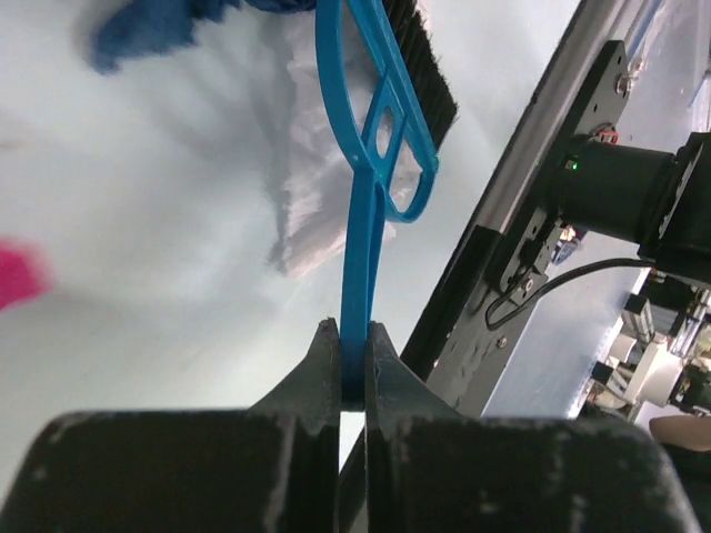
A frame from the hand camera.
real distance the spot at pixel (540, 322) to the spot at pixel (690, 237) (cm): 18.5
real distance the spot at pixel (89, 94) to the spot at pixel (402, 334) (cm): 19.2
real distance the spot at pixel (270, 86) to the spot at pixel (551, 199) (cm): 23.6
